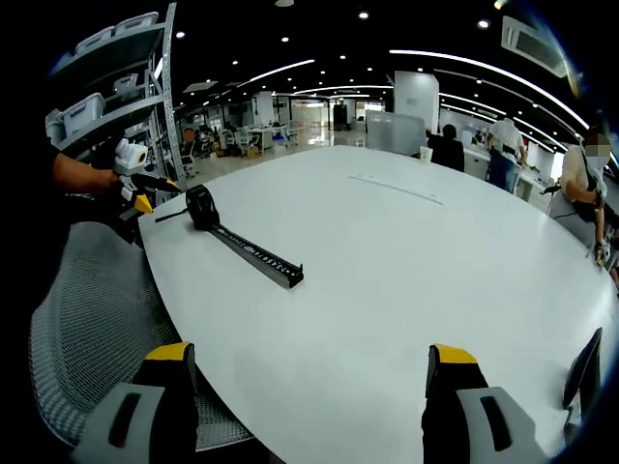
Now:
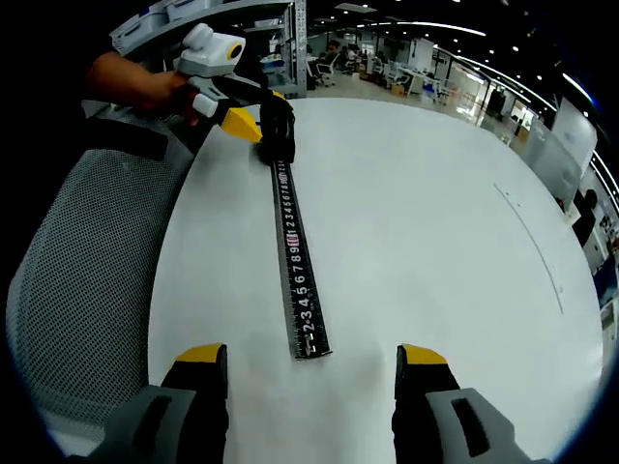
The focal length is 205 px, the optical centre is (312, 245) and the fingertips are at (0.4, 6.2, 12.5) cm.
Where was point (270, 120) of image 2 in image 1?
[194, 204]
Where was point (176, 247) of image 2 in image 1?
[176, 303]
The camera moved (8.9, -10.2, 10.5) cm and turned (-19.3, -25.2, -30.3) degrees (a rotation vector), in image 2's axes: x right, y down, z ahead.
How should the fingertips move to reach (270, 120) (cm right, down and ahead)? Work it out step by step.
In image 1: (194, 204)
Lens distortion: too large to triangulate
Depth by eye: about 23.9 cm
Right of the camera: about -5.8 cm
Down from the camera: about -17.3 cm
From the fingertips = (right, down, depth) - fingertips = (-5.8, -17.3, 23.9) - (0.4, 6.2, 12.5) = (-6.2, -23.5, 11.4) cm
Between the fingers? no
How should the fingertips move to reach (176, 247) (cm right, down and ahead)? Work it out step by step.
In image 1: (176, 303)
Lens distortion: significant, but it mostly cancels in the depth
Corrected for the turn = (176, 303) rotated by (19.3, 25.2, 30.3) degrees = (287, 188)
Disparity in x = 287 - 176 = 111 px
Pixels from centre = 287 - 312 = -25 px
Depth = (focal length * move right - pixels from centre * move ahead) / disparity = (205 * 8.9 - (-25) * 10.5) / 111 = (1824.5 - (-262.5)) / 111 = 2087 / 111 = 18.8 cm
Right of the camera: about -14.9 cm
Down from the camera: about 0.2 cm
From the fingertips = (right, down, depth) - fingertips = (-14.9, 0.2, 18.8) - (0.4, 6.2, 12.5) = (-15.3, -6.0, 6.3) cm
Between the fingers? no
